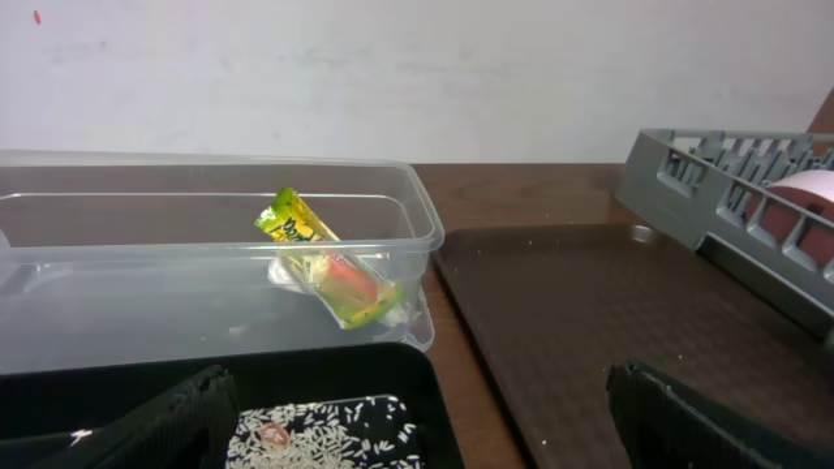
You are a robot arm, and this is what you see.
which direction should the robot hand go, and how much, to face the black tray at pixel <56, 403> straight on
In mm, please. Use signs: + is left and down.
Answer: [197, 110]
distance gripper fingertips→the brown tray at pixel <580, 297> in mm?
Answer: 340
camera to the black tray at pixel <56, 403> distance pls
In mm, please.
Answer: 228
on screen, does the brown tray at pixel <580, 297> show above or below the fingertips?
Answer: above
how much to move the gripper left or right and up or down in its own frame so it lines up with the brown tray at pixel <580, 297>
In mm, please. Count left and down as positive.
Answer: [-151, 156]
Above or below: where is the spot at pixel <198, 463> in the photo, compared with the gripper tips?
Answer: below
